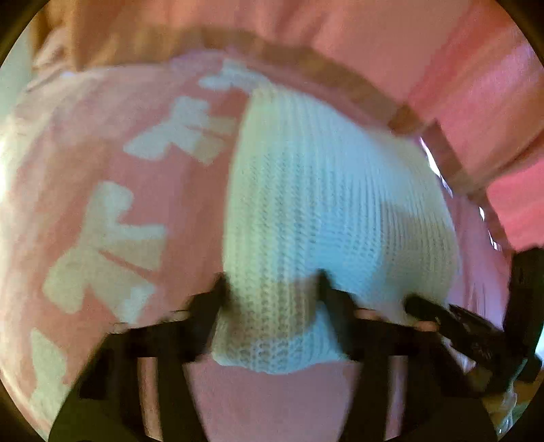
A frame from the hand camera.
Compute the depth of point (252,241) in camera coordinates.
approximately 11.9 centimeters
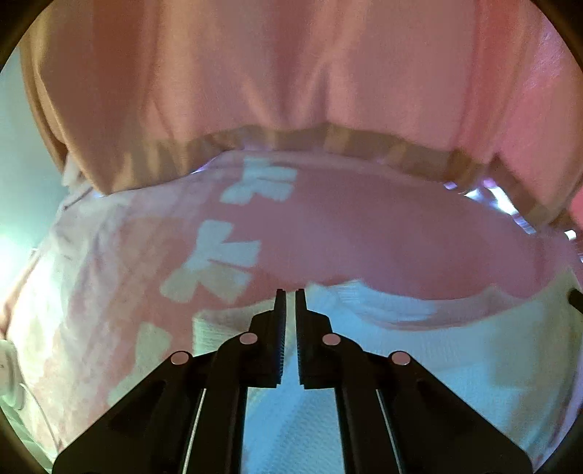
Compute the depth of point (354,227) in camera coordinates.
approximately 25.5 centimeters
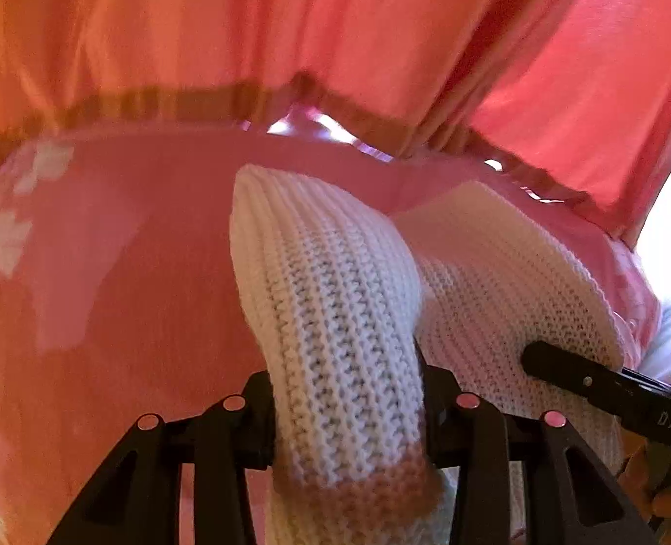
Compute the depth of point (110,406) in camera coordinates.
approximately 16.5 centimeters
